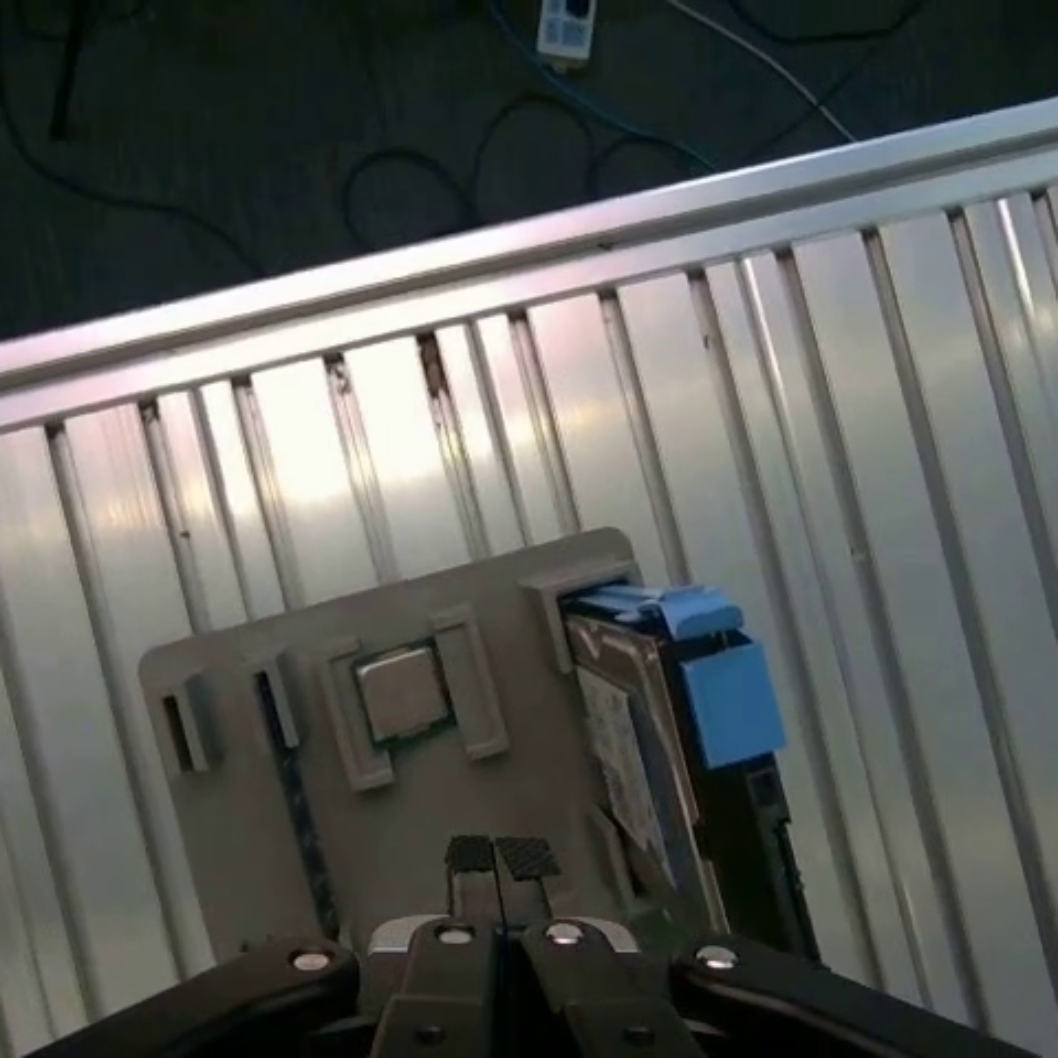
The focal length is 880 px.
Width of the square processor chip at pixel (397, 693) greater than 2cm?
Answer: yes
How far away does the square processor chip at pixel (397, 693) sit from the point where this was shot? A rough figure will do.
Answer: about 35cm
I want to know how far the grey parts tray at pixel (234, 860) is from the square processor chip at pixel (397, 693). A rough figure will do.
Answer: about 10cm
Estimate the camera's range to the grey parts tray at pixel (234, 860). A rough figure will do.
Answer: about 35cm
